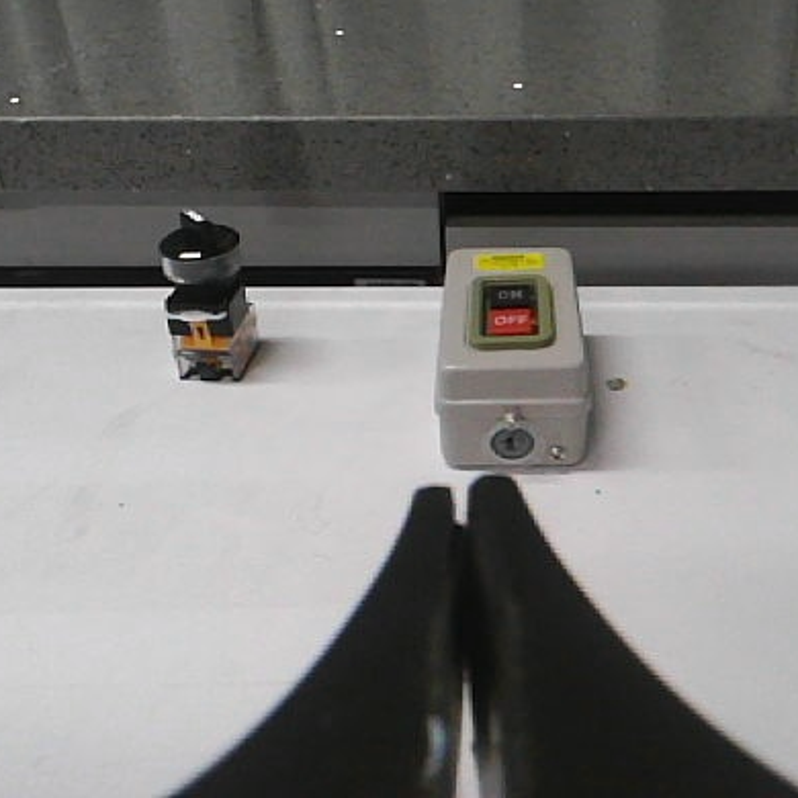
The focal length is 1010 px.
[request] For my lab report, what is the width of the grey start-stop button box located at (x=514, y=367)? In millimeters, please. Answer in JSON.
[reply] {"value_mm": 55}
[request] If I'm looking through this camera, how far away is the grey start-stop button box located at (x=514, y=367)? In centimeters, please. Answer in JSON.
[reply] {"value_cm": 37.3}
